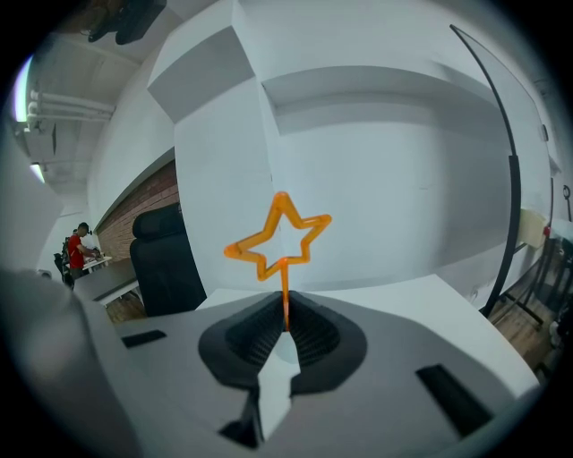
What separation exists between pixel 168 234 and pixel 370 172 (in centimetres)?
96.6

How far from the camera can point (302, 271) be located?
1.968 feet

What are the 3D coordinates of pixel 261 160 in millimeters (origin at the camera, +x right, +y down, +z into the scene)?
(-71, -189, 356)

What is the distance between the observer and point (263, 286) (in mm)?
439

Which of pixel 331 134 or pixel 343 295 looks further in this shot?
pixel 331 134

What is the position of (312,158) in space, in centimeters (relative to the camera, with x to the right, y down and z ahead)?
(9.6, -26.7, 48.9)

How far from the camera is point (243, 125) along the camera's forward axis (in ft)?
1.127

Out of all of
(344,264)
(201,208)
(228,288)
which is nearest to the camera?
(201,208)

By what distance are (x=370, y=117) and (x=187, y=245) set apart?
0.972m

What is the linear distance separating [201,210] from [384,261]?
76.3 cm

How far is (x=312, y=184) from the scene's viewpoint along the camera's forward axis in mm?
511

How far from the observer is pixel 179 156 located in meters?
0.419

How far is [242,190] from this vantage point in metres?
0.387

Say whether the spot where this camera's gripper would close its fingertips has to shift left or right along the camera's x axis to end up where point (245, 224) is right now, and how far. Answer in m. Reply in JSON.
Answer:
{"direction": "left", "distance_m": 0.120}

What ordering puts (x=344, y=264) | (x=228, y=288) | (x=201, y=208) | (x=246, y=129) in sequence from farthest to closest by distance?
(x=344, y=264)
(x=228, y=288)
(x=201, y=208)
(x=246, y=129)

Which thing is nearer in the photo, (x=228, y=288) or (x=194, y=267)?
(x=228, y=288)

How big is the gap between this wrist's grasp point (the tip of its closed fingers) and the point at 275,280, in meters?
0.342

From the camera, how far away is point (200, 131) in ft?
1.232

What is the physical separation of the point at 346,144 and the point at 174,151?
0.804 metres

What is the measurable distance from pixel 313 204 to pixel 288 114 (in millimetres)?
391

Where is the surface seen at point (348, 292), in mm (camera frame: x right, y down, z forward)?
(182, 194, 358)

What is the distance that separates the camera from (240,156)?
0.367m

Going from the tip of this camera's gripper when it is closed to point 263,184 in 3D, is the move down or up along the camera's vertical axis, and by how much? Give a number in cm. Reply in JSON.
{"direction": "up", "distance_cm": 17.4}

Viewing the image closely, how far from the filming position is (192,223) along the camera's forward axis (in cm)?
46.2

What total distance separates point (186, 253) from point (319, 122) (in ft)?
2.698

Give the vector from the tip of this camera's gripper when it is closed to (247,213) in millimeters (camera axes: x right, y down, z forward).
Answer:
(-112, -95, 292)
